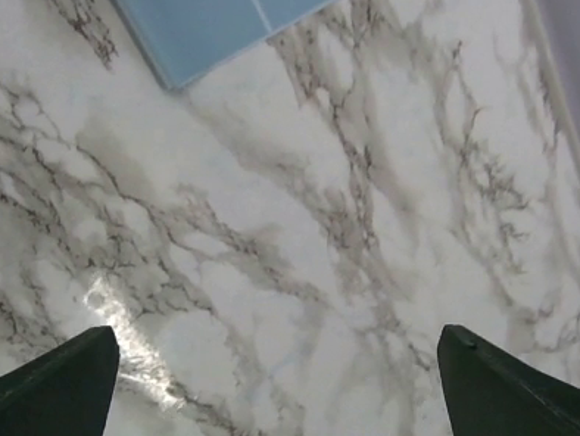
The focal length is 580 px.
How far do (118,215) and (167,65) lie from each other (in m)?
0.088

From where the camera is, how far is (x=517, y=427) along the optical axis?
9.3 cm

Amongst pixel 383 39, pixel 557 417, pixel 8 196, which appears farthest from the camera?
pixel 383 39

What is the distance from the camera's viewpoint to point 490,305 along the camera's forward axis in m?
0.473

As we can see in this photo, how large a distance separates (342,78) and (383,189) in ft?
0.268

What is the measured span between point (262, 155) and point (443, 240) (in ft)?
0.543

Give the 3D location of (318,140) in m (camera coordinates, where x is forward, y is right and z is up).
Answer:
(0.388, 0.019, 0.051)

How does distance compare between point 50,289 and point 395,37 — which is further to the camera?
point 395,37

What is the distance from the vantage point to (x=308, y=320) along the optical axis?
38.7 centimetres

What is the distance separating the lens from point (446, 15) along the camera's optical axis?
0.440 meters

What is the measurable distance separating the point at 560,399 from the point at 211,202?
28.1cm

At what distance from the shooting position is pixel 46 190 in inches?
12.14

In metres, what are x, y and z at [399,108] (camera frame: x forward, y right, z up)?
(0.421, 0.079, 0.078)

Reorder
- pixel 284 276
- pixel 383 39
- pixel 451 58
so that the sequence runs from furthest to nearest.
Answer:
pixel 451 58, pixel 383 39, pixel 284 276

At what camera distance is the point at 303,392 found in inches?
15.25

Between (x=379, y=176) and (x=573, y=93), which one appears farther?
(x=573, y=93)

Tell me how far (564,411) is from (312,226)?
30.5cm

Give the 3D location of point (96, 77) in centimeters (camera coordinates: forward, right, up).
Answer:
(32.0, -10.5, 7.6)

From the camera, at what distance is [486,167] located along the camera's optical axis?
46.5 cm

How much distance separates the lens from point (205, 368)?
0.353m

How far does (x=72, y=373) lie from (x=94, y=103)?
22.8 cm

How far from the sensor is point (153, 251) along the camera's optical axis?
336 millimetres

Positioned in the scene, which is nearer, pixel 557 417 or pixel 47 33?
pixel 557 417
